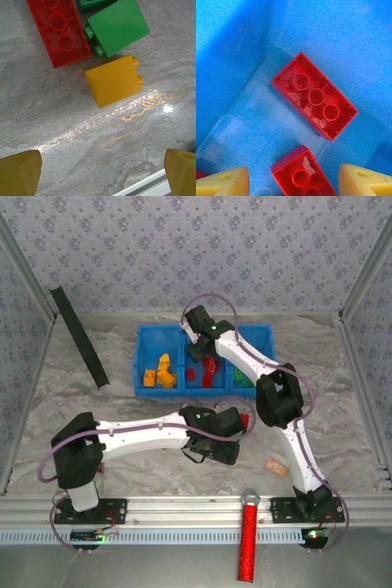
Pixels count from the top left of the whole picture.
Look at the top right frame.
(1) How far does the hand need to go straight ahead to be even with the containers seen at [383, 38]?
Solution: 2.0 cm
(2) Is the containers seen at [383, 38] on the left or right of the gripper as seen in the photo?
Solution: right
